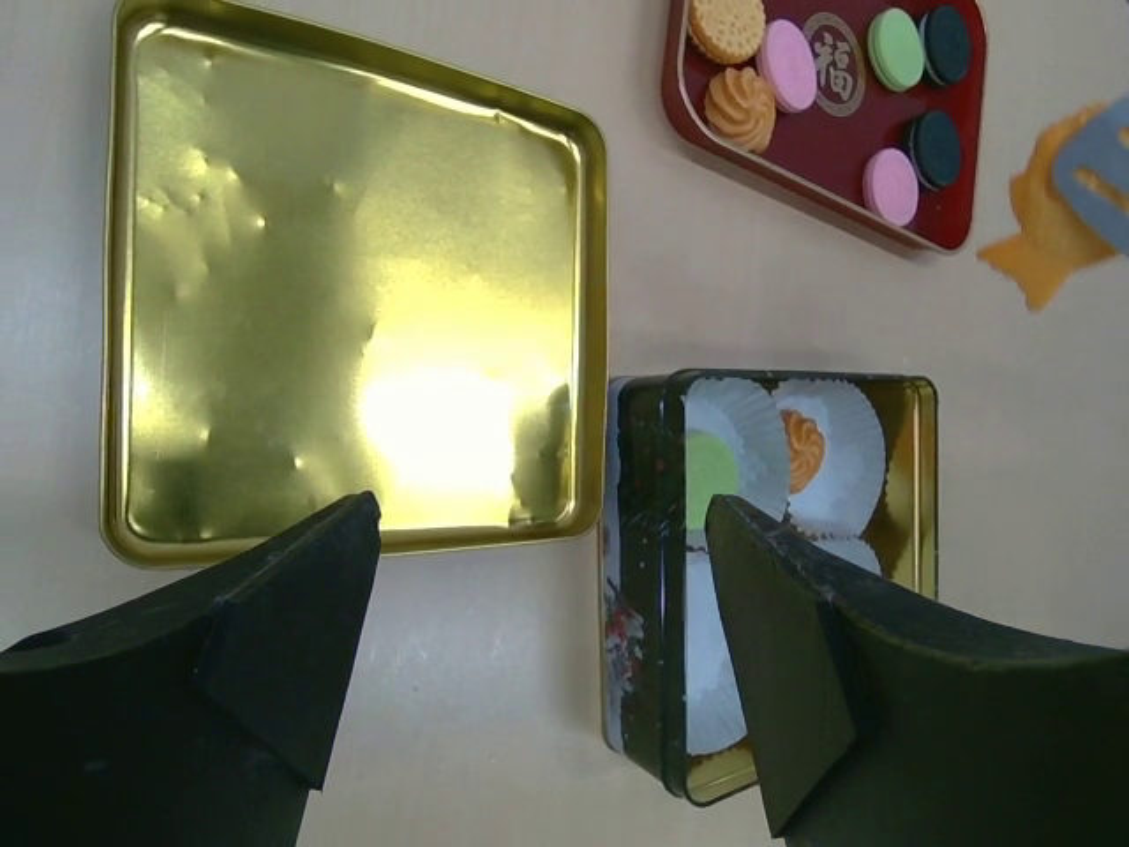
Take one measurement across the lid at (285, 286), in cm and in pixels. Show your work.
Real span ≈ 17.7 cm
Opposite edges: (106, 282), (605, 294)
Apparent span = √((605 - 106)² + (294 - 282)²) = 499 px
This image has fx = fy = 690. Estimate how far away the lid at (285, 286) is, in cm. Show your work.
Depth = focal length · real span / apparent span = 690 · 17.7 / 499 = 24.5 cm
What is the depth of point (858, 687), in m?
0.075
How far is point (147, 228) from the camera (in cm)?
21.1
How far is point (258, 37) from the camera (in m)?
0.225
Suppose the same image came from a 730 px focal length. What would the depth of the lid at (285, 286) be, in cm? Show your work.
Depth = focal length · real span / apparent span = 730 · 17.7 / 499 = 25.9 cm
